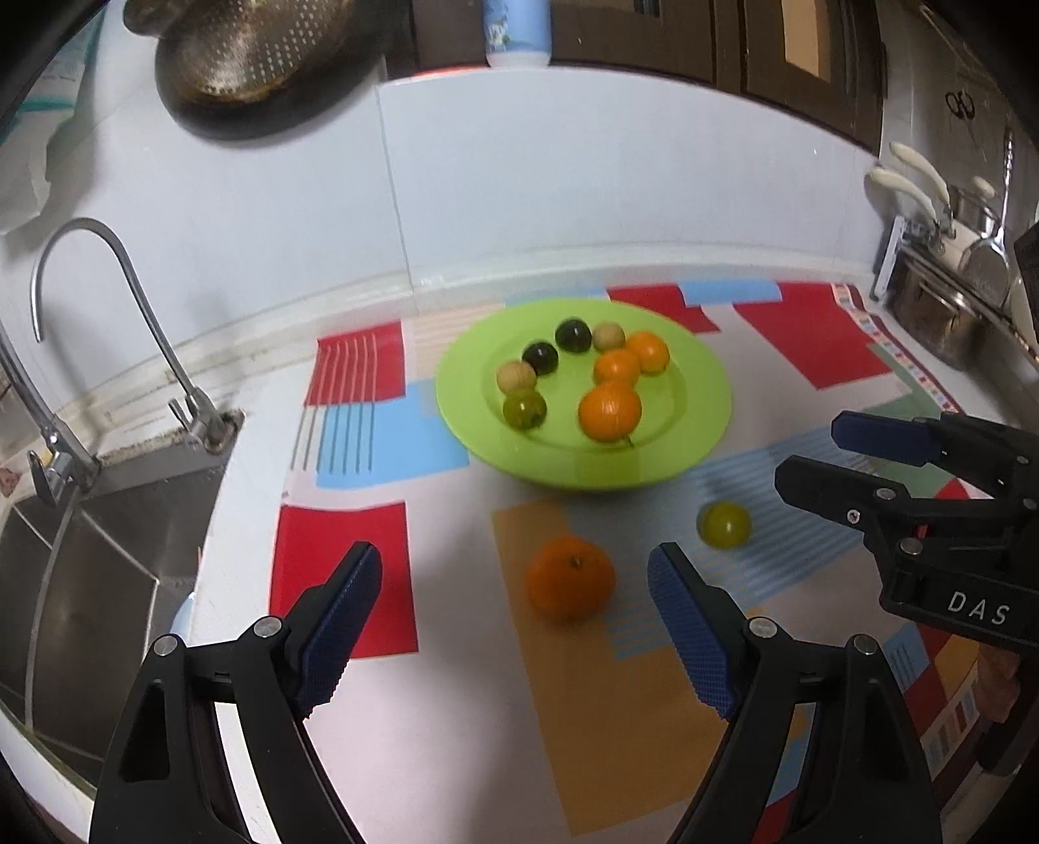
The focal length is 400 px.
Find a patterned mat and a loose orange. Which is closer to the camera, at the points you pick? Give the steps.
Patterned mat: pixel (650, 713), depth ~ 14.4 cm
Loose orange: pixel (569, 586), depth ~ 16.4 cm
Compare the depths: 14.4 < 16.4
Closer: patterned mat
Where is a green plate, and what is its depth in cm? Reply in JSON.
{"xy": [708, 415], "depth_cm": 25.0}
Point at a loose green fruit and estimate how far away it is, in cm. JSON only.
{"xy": [724, 525], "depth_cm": 18.7}
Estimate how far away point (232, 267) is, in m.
0.288
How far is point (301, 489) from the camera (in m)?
0.232
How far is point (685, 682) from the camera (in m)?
0.151
